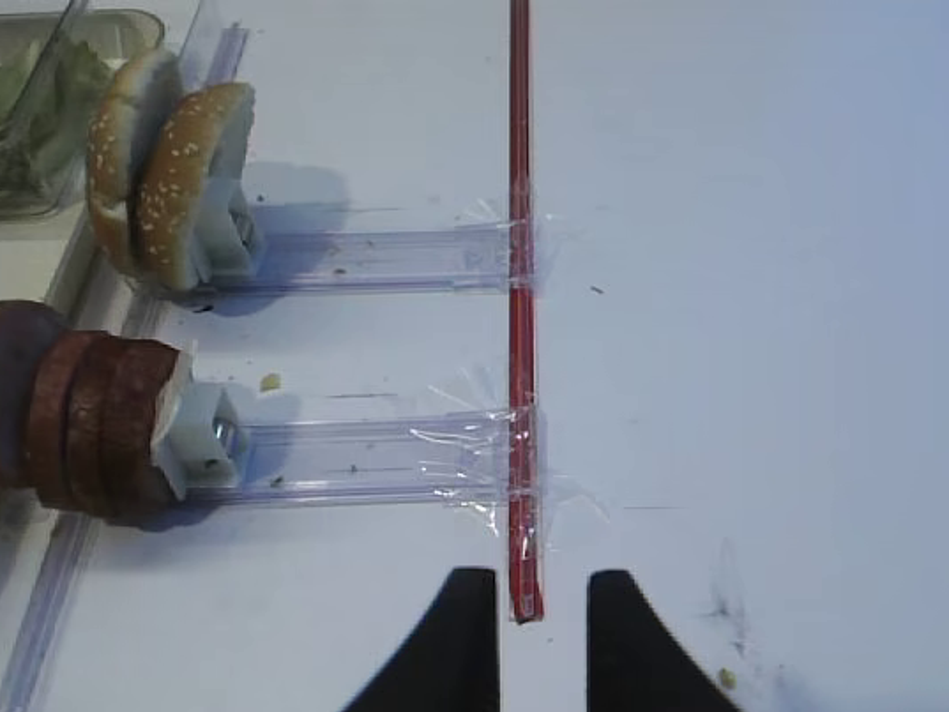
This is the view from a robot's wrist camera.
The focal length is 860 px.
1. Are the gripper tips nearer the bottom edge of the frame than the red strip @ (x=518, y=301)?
yes
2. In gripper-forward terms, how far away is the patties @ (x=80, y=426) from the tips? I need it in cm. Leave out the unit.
16
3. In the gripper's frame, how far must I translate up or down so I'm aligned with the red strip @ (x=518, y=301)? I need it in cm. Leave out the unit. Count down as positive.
3
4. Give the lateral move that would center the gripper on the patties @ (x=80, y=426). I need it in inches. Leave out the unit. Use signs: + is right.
-6
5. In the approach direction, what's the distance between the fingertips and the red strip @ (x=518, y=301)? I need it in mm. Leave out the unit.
272
